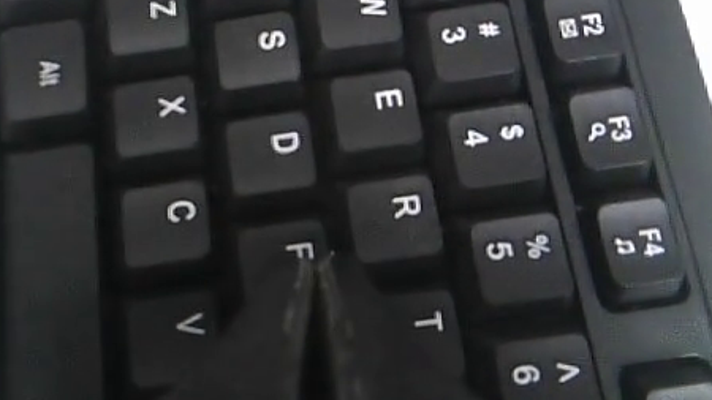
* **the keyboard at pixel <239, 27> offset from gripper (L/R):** 1.3 cm to the left.
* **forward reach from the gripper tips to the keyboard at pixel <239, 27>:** 3.6 cm.
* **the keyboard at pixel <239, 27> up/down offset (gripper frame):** 4.3 cm up.
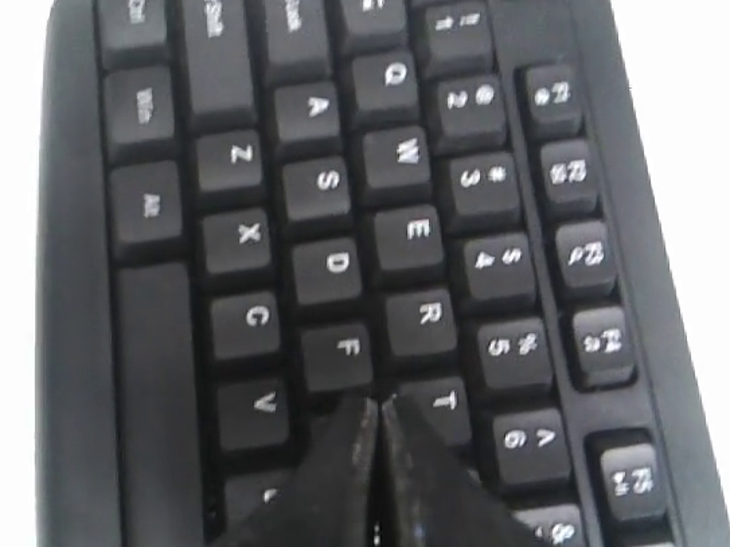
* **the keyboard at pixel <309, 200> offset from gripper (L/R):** 1.5 cm to the left.
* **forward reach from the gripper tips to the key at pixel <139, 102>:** 6.1 cm.
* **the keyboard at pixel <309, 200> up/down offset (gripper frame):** 4.1 cm up.
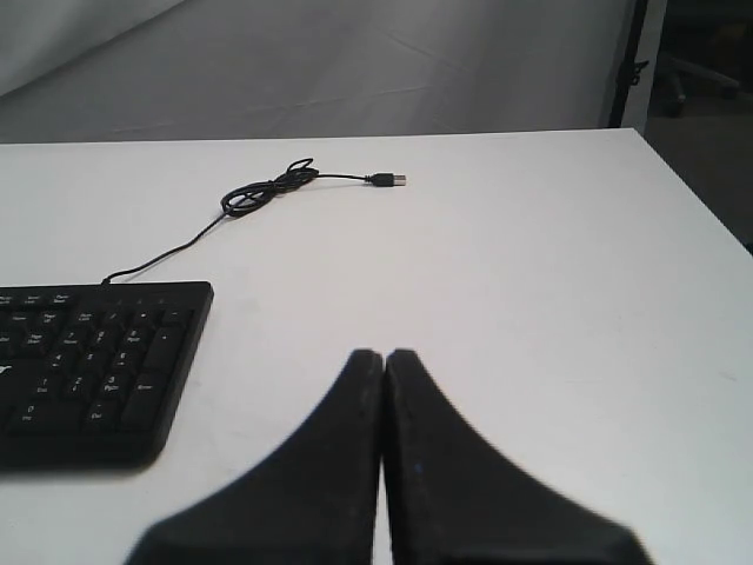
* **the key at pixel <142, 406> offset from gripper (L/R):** 12.4 cm to the left.
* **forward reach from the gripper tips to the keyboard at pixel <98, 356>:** 19.9 cm.
